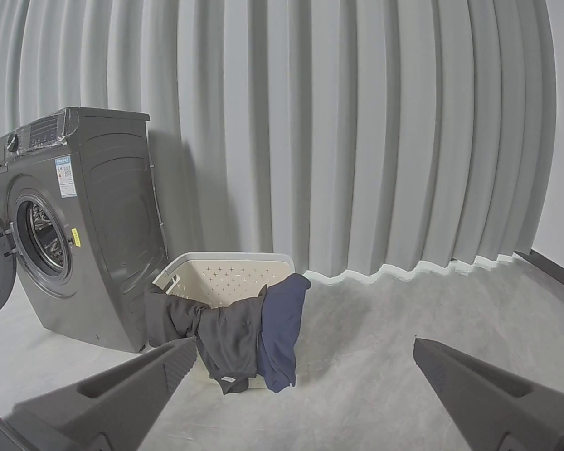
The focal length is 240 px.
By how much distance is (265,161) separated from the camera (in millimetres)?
1038

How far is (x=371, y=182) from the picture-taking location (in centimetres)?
102.6

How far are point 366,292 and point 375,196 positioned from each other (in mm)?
463

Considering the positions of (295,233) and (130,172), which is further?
(295,233)

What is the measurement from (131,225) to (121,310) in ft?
0.971

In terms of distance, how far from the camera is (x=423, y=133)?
92.9 centimetres

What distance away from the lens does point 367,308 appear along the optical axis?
96.9 cm

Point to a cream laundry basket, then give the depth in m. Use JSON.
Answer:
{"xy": [222, 277], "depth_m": 0.782}

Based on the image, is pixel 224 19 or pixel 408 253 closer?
pixel 224 19

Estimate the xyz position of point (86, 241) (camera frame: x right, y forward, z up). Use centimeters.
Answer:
(-56.7, 57.4, -4.8)

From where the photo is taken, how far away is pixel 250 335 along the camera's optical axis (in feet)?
1.592

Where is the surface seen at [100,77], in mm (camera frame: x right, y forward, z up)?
(-932, 899, 740)

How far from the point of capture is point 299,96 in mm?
906

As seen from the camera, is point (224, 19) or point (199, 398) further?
point (224, 19)

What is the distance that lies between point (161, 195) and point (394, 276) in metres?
1.256

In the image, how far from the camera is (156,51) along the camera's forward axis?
2.733 feet

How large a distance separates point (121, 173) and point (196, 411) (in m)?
0.787

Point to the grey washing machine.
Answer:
(78, 210)

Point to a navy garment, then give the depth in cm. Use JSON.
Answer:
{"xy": [279, 323], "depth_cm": 48.1}

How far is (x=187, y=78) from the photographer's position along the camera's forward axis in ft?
2.939
